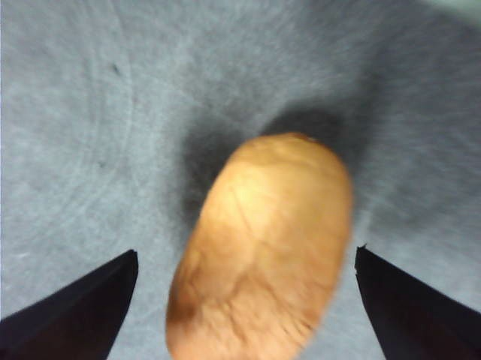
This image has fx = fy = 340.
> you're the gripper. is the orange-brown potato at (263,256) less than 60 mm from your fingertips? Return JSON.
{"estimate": true}
